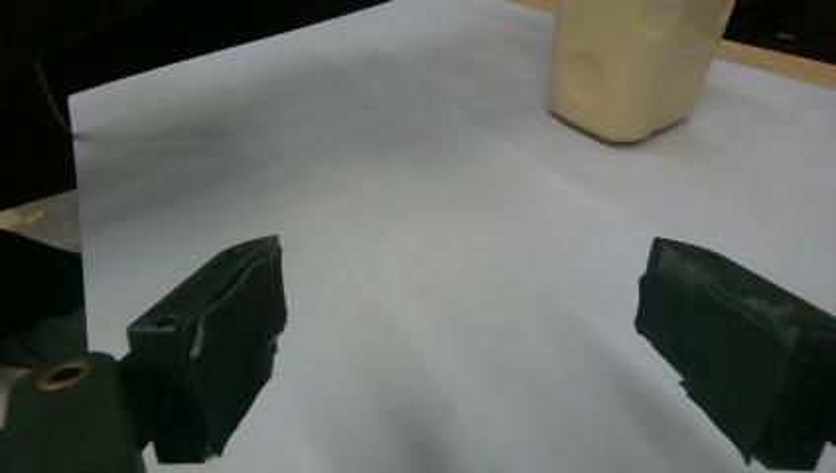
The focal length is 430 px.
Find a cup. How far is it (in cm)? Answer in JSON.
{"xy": [629, 67], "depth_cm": 24.7}
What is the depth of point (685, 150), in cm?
28.0
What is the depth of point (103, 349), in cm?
21.2
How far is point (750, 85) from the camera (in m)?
0.33
